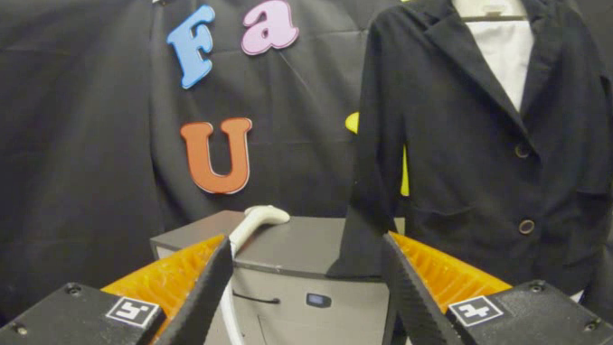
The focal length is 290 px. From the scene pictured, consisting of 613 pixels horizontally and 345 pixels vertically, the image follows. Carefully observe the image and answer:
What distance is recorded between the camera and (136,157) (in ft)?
3.163

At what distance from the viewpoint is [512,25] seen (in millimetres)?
321

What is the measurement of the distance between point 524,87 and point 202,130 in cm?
97.0

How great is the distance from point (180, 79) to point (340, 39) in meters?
0.632

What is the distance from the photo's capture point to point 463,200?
0.351m

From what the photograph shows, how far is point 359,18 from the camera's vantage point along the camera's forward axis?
2.584ft

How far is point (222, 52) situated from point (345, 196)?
2.326 ft

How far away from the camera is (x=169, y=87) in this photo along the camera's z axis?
0.989 metres

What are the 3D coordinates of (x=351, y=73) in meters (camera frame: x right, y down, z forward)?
(0.135, -0.336, 0.816)

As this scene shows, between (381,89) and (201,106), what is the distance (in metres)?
0.754

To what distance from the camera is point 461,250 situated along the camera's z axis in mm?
348

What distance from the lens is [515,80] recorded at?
33.2cm

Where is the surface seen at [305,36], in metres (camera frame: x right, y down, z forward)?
(-0.006, -0.500, 0.844)

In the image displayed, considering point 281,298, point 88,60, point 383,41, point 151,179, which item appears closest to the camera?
point 383,41

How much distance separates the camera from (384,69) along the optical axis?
422 mm

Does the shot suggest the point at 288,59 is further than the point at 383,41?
Yes

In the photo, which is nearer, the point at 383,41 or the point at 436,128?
the point at 436,128

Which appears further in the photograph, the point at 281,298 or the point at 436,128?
the point at 281,298

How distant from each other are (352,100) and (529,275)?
706 millimetres

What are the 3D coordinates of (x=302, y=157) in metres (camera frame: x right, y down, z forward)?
(-0.013, -0.054, 0.922)

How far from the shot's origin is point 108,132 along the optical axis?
84.1 centimetres

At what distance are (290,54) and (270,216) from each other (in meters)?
0.585

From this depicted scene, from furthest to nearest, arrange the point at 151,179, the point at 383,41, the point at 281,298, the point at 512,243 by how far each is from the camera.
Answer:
the point at 151,179
the point at 281,298
the point at 383,41
the point at 512,243
